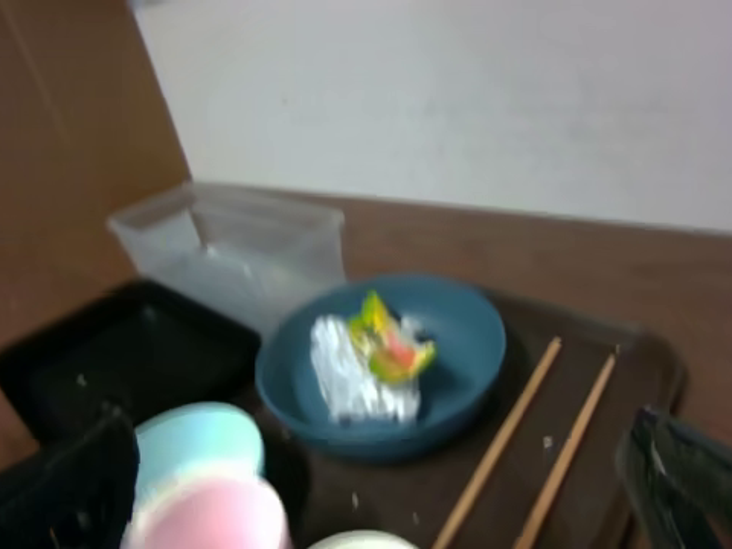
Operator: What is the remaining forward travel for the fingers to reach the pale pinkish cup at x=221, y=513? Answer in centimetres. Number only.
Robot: 10.8
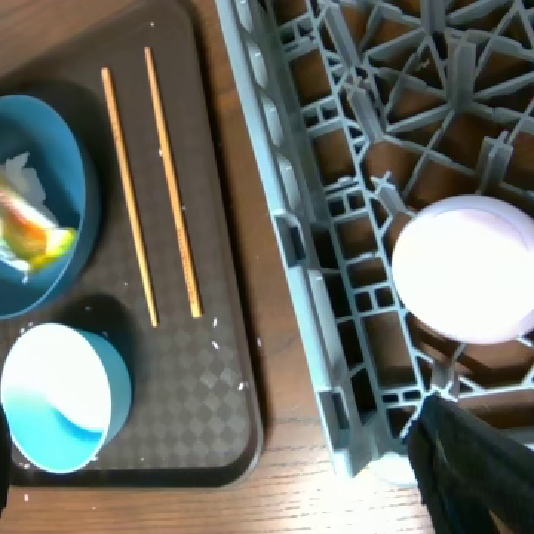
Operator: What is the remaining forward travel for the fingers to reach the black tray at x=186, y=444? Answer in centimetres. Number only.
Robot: 21.8
